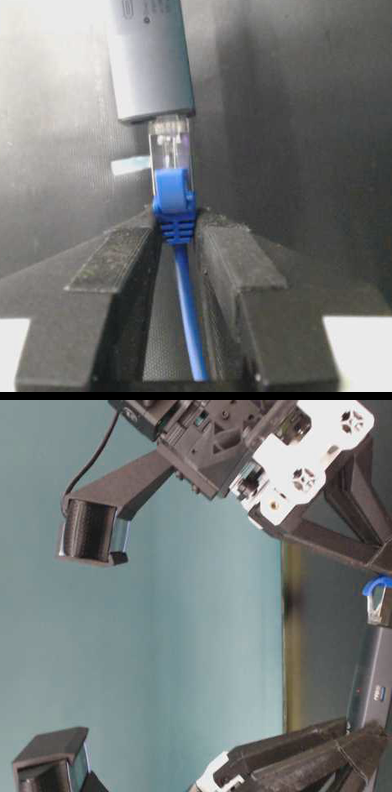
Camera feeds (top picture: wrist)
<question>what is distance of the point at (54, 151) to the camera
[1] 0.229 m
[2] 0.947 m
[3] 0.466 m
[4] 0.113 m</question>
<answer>1</answer>
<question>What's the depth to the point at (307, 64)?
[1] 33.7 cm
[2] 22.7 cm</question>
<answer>2</answer>
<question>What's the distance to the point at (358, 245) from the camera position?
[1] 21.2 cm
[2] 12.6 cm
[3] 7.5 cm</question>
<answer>1</answer>
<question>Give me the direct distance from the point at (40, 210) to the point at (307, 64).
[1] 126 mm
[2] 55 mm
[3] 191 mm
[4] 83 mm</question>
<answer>1</answer>
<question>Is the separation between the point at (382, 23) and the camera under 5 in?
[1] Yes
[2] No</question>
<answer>2</answer>
